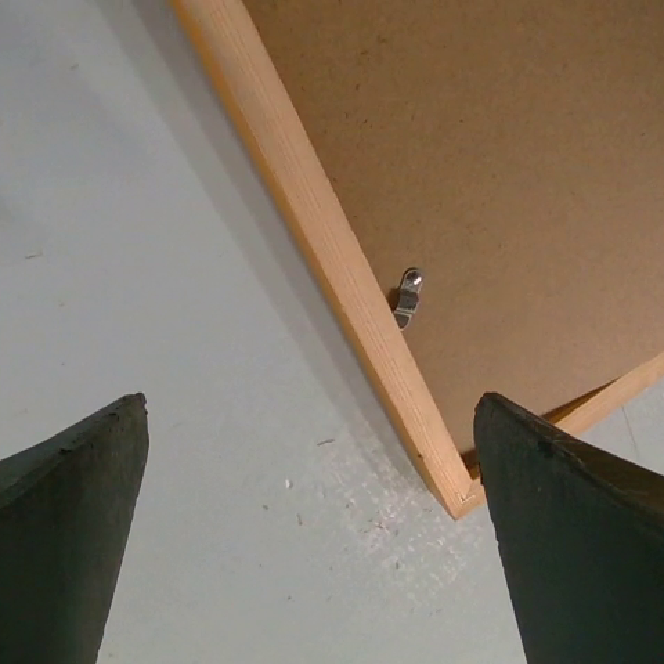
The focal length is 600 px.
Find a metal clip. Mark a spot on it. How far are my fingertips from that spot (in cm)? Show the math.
Where the fingertips would meet: pixel (309, 409), depth ≈ 14.9 cm
Metal clip: pixel (406, 296), depth ≈ 21.8 cm
Ahead = object depth − fingertip depth = 21.8 − 14.9 = 6.9 cm
Right of the fingertips ≈ 3.5 cm
Down from the fingertips ≈ -3.2 cm
Total distance = √(ahead² + right² + down²) = √(6.9² + 3.5² + (-3.2)²) = 8.4 cm
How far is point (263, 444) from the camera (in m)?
0.23
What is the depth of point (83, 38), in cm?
16.3
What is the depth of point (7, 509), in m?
0.08
